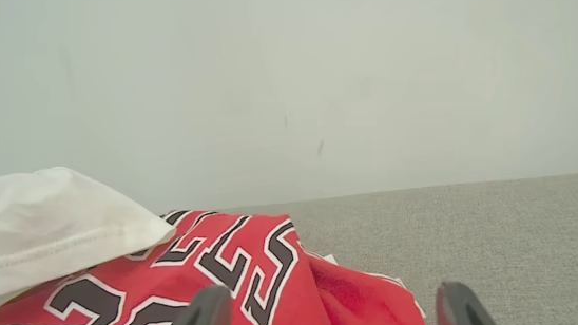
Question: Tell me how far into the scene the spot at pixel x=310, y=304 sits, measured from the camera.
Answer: The depth is 214 millimeters.

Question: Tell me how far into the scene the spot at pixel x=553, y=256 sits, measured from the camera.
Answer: The depth is 278 millimeters.

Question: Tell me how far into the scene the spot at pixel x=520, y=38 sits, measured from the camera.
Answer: The depth is 521 millimeters.

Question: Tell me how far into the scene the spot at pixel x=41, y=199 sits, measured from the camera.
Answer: The depth is 267 millimeters.

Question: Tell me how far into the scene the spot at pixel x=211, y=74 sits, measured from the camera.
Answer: The depth is 604 millimeters.

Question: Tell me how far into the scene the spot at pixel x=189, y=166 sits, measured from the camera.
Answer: The depth is 643 millimeters.

